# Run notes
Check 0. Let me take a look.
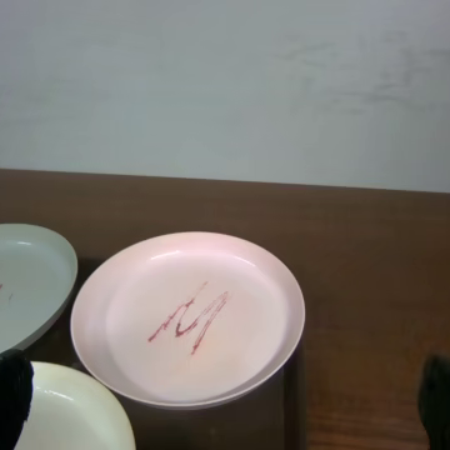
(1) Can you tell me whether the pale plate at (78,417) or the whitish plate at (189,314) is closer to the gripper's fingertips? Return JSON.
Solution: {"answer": "pale plate"}
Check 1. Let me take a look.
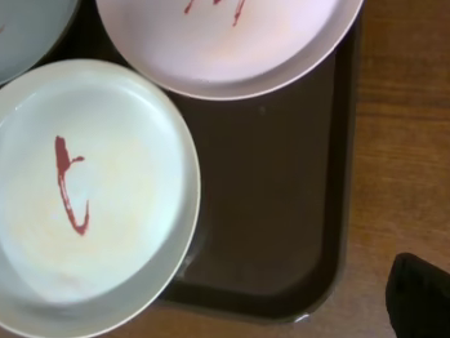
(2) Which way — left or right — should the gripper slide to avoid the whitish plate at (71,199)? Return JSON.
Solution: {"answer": "right"}
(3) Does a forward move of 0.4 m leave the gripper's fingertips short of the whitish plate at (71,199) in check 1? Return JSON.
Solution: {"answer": false}
